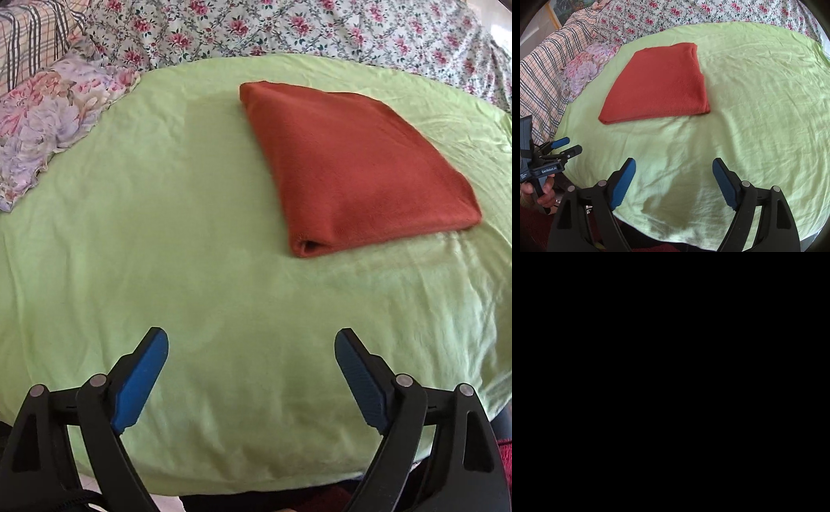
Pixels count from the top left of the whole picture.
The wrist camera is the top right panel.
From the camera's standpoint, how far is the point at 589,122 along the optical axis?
0.982 ft

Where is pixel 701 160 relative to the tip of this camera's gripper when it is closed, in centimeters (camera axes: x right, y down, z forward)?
(3.3, 0.4, 1.5)

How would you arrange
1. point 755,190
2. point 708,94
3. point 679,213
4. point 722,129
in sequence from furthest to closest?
point 708,94, point 722,129, point 679,213, point 755,190

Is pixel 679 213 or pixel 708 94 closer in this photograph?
pixel 679 213

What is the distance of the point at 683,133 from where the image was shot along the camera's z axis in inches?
7.32

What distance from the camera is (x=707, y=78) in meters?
0.243

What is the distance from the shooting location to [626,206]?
0.149 metres

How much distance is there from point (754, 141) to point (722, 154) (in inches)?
1.76

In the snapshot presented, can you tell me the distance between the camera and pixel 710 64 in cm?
27.4

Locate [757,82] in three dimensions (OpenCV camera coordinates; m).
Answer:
(0.154, -0.086, 0.171)

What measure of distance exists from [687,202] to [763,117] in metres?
0.149

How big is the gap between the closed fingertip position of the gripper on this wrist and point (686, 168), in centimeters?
2.9

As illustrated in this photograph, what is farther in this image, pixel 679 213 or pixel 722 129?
pixel 722 129

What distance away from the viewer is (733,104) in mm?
168

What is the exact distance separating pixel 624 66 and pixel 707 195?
1.787ft

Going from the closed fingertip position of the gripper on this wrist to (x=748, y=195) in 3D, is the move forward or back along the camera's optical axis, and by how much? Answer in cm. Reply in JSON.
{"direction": "back", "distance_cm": 7.2}

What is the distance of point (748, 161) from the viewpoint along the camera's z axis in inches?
4.40

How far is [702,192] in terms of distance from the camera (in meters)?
0.119

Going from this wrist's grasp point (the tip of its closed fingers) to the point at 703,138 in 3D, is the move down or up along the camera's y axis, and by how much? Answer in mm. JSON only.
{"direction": "up", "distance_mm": 23}

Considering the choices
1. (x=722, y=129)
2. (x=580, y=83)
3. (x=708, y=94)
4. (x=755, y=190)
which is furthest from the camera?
(x=580, y=83)

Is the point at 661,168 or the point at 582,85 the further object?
the point at 582,85

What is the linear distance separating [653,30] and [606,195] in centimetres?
71.2

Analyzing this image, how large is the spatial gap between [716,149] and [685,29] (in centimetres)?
54.1

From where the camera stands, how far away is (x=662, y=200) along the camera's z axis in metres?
0.137

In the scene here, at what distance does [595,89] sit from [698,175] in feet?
1.754

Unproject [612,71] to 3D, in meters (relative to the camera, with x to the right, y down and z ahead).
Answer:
(-0.291, -0.270, 0.470)

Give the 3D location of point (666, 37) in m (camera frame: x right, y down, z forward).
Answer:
(-0.033, -0.410, 0.430)
